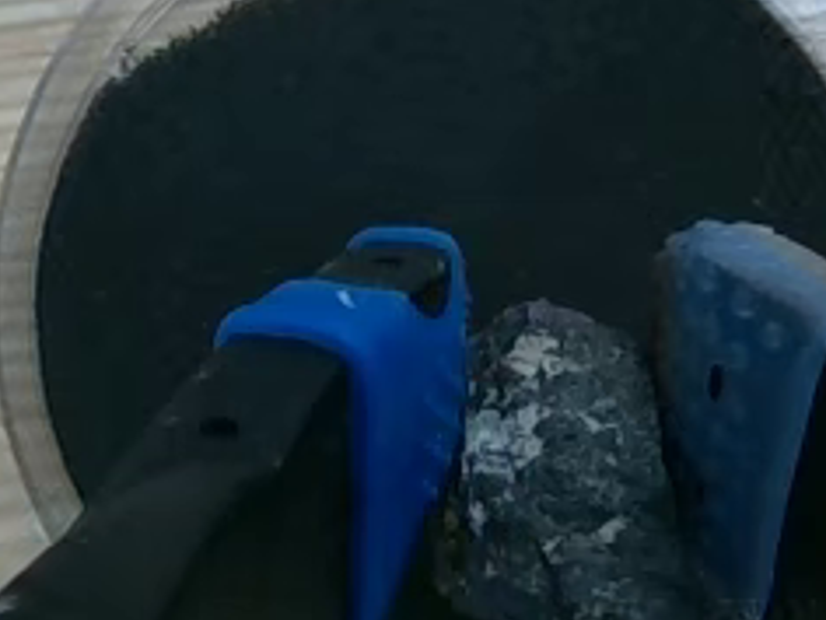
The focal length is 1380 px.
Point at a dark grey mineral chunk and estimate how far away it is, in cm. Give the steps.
Position in the image: (558, 534)
Endpoints: (442, 520), (664, 468)
Apparent size = sqrt((664 - 442)^2 + (520 - 468)^2) = 228 px
Physical size: about 2.5 cm
Distance from the camera = focal length * physical size / apparent size = 1380 * 2.5 / 228 = 15.1 cm
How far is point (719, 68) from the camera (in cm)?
14.3
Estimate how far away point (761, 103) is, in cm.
14.3
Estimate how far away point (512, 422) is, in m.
0.149
